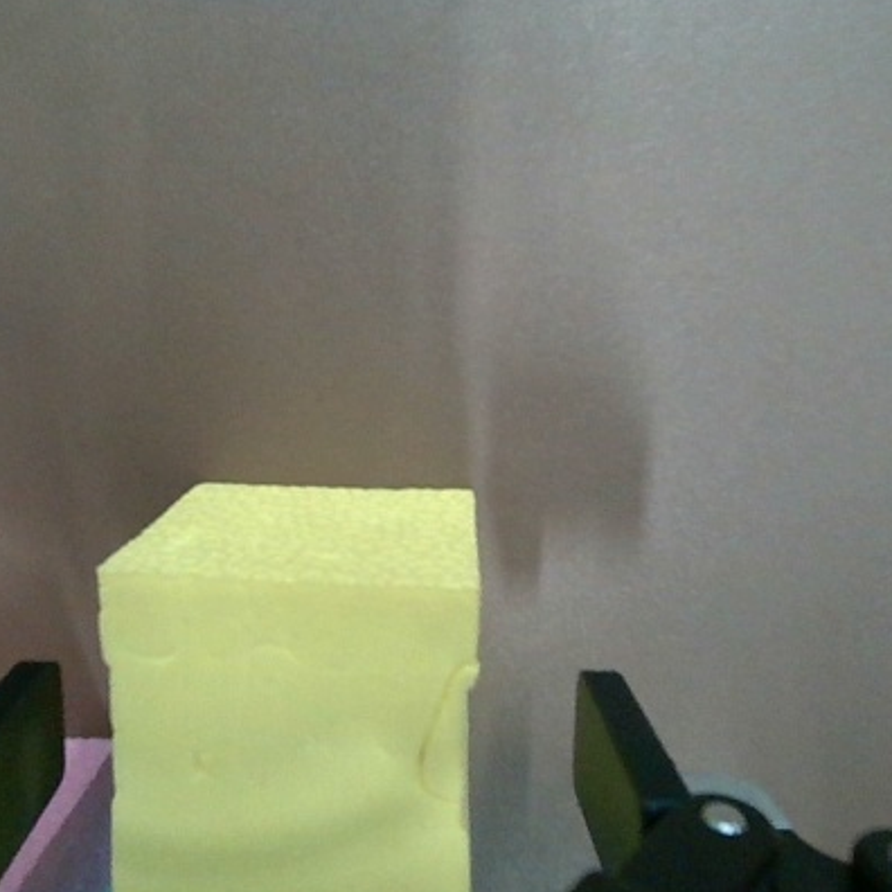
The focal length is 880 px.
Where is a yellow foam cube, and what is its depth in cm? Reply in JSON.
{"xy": [291, 629], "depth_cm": 12.9}
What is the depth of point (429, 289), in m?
0.181
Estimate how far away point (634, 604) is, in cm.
18.6
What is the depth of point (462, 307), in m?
0.181
